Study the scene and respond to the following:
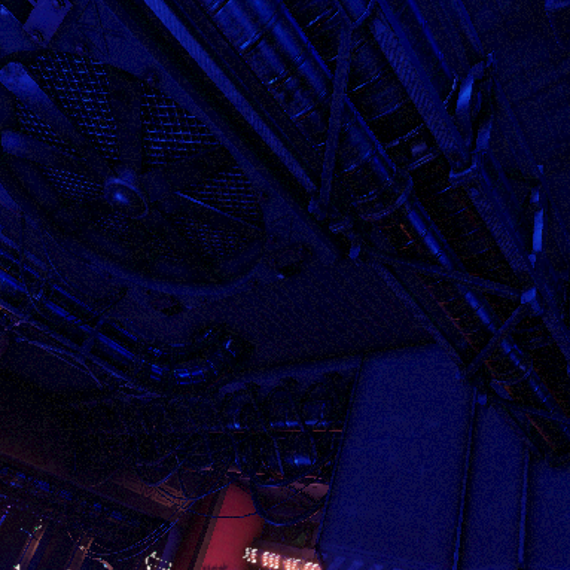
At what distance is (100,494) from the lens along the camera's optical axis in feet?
83.5

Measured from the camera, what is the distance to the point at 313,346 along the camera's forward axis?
39.1 ft

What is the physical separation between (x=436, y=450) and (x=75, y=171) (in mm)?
7965

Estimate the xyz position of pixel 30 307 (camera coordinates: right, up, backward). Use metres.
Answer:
(-4.86, -0.46, -8.91)

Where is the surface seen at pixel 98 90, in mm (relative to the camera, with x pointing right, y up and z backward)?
(-2525, 2561, -6789)

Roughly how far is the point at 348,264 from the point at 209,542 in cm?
2307

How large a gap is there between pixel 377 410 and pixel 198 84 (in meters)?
7.28

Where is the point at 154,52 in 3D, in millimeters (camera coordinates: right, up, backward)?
(-1421, 2429, -5485)

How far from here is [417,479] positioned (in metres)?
8.52

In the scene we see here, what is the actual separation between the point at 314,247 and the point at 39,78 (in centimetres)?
448

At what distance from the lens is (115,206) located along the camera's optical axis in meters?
7.55

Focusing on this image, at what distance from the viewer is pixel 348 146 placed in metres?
3.27

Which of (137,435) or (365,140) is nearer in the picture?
(365,140)

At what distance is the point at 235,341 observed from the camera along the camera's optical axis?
1260cm

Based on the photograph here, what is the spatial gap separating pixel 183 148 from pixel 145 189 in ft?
2.96

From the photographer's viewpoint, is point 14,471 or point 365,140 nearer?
point 365,140

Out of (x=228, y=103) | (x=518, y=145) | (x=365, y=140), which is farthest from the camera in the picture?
(x=228, y=103)

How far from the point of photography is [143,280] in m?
9.57

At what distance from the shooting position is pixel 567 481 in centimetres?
575

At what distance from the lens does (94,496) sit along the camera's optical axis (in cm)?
2613

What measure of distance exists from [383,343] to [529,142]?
554cm

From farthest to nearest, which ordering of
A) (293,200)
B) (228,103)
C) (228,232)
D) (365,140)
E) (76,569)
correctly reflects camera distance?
(76,569), (228,232), (293,200), (228,103), (365,140)

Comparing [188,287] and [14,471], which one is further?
[14,471]
